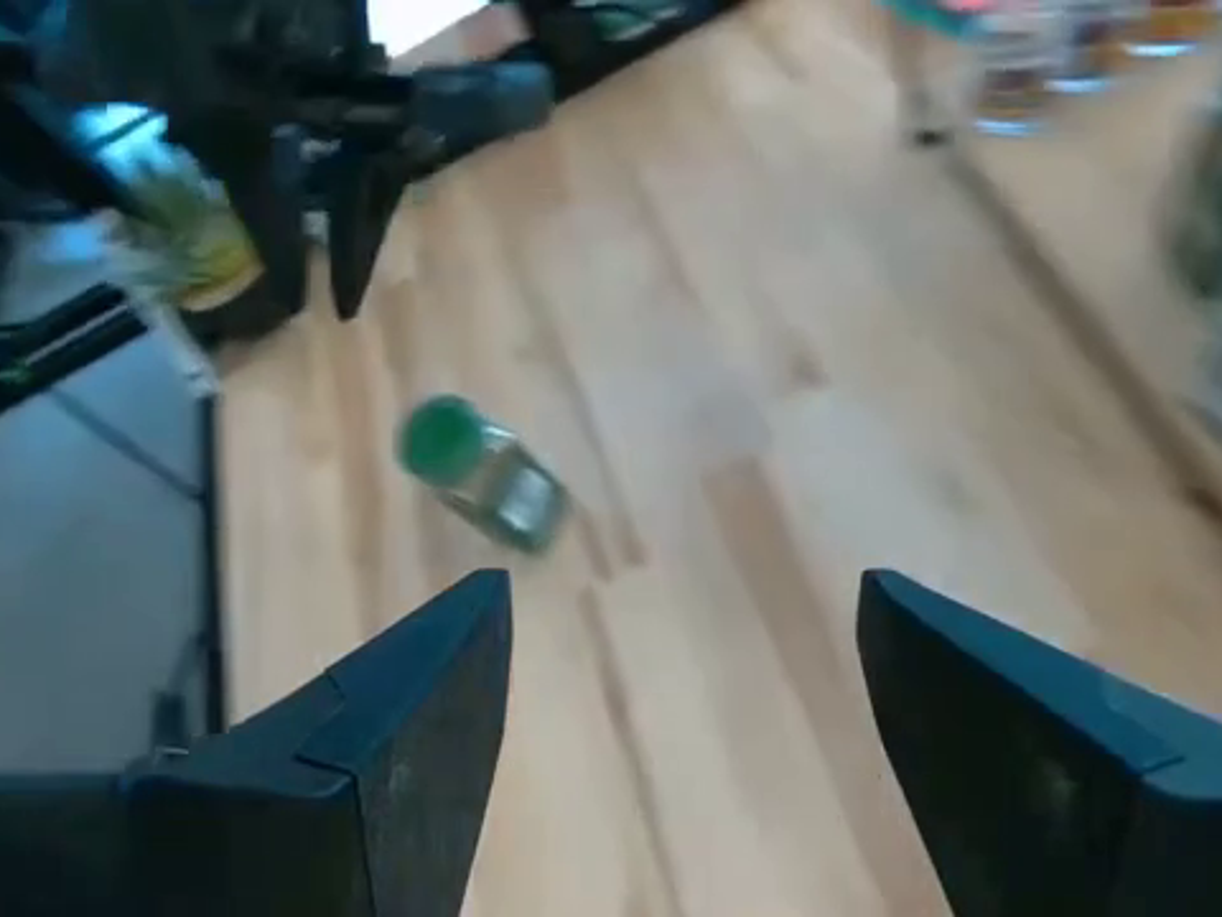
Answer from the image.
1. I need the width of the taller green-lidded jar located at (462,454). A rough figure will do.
5 centimetres
